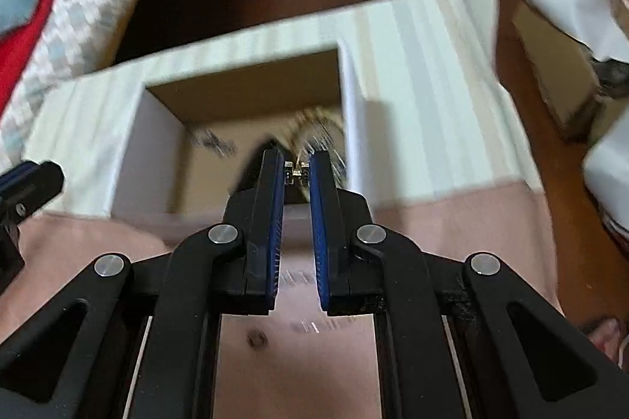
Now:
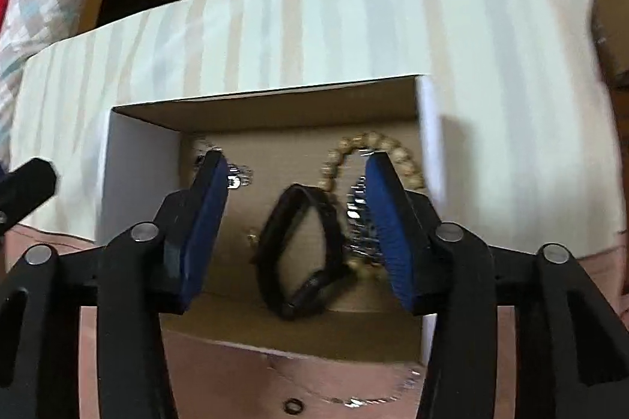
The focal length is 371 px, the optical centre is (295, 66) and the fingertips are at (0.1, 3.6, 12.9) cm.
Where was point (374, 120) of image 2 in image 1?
[316, 102]
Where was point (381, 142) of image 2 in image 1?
[318, 116]
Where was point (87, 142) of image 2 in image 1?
[104, 140]
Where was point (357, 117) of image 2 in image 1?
[304, 97]
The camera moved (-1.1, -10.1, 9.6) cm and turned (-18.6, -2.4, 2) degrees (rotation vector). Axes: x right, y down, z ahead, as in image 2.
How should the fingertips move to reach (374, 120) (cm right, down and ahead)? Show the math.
In image 1: (316, 102)
Lens distortion: small
Without the rotation = (316, 102) rotated by (18.6, 2.4, -2) degrees = (332, -21)
Disparity in y = -21 − 120 = -141 px
Pixels from centre = -21 − 66 = -87 px
Depth = (focal length × move down − pixels from centre × move ahead) / disparity = (371 × (-10.1) − (-87) × 9.6) / (-141) = (-3747.1 − (-835.2)) / (-141) = -2911.9 / (-141) = 20.7 cm
Right of the camera = (x − centre x) × depth / focal length = (374 − 295) × 20.7 / 371 = 4.4 cm
Down from the camera = (y − centre y) × depth / focal length = (120 − 66) × 20.7 / 371 = 3.0 cm
From the fingertips = (right, down, depth) − fingertips = (4.4, 3.0, 20.7) − (0.1, 3.6, 12.9) = (4.3, -0.6, 7.8) cm
Would the fingertips close on that exact spot? no
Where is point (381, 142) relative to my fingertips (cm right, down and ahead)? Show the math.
In image 1: (318, 116)
Lens distortion: small
Without the rotation = (318, 116) rotated by (18.6, 2.4, -2) degrees = (334, -7)
Disparity in y = -7 − 142 = -149 px
Pixels from centre = -7 − 66 = -73 px
Depth = (focal length × move down − pixels from centre × move ahead) / disparity = (371 × (-10.1) − (-73) × 9.6) / (-149) = (-3747.1 − (-700.8)) / (-149) = -3046.3 / (-149) = 20.4 cm
Right of the camera ≈ 4.9 cm
Down from the camera ≈ 4.4 cm
From the fingertips = (right, down, depth) − fingertips = (4.9, 4.4, 20.4) − (0.1, 3.6, 12.9) = (4.8, 0.8, 7.5) cm
Would the fingertips close on that exact spot? no
